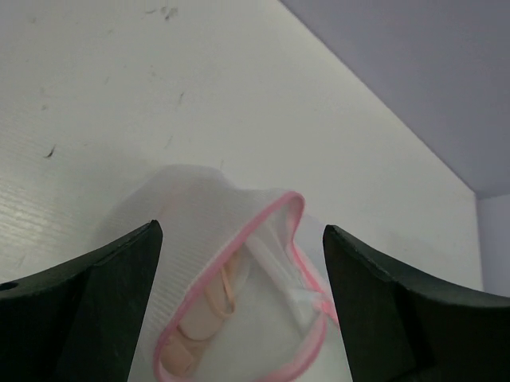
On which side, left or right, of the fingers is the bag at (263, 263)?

right

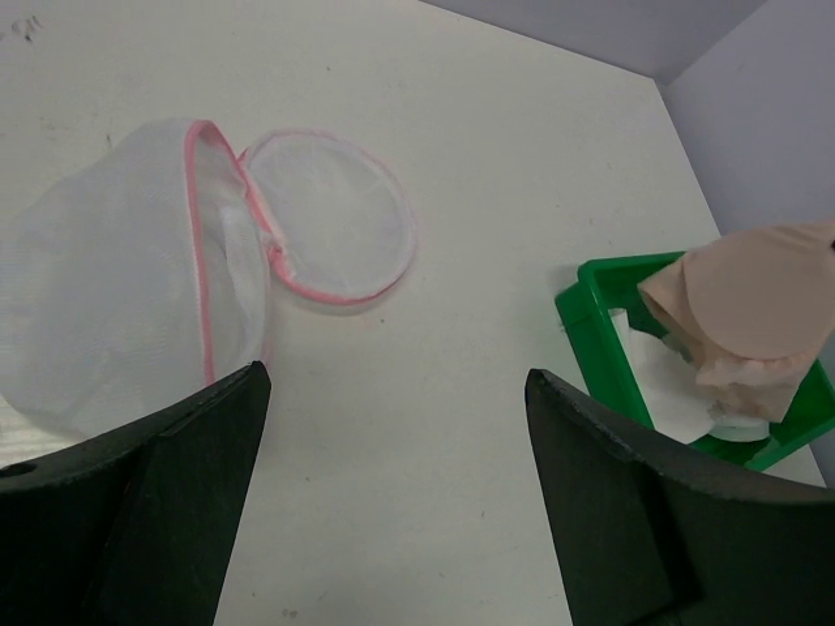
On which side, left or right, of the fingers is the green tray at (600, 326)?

right

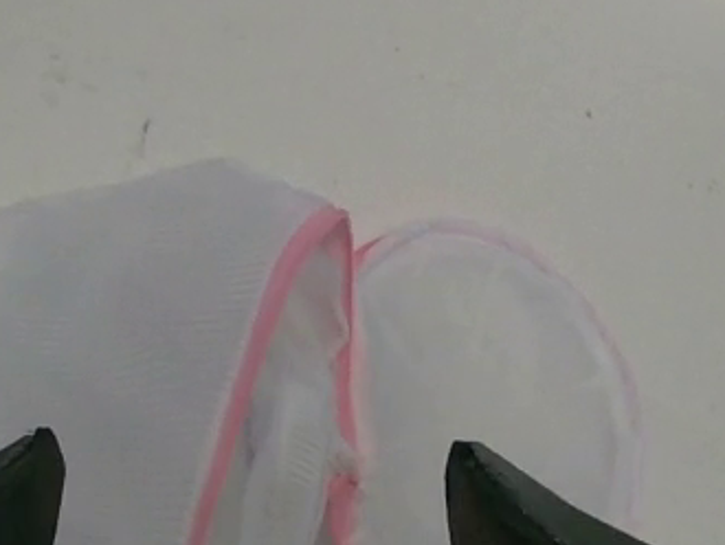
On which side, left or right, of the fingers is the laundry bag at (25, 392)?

left

